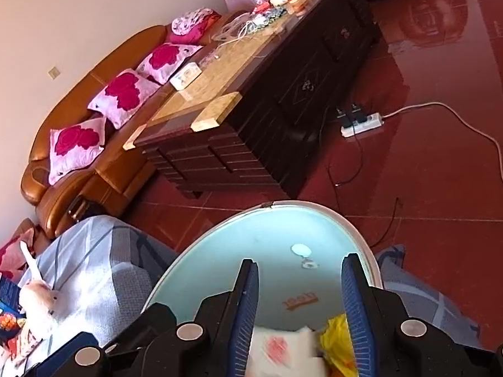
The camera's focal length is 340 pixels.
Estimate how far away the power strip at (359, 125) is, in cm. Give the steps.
Actual span ≈ 17.1 cm
Opposite edges: (341, 132), (382, 118)
Span in the image = √((382 − 341)² + (132 − 118)²) = 43 px
Depth = focal length × actual span ÷ span in the image = 340 × 17.1 ÷ 43 = 135.2 cm
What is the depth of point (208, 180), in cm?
143.9
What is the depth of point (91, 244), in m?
0.41
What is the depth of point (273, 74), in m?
1.19
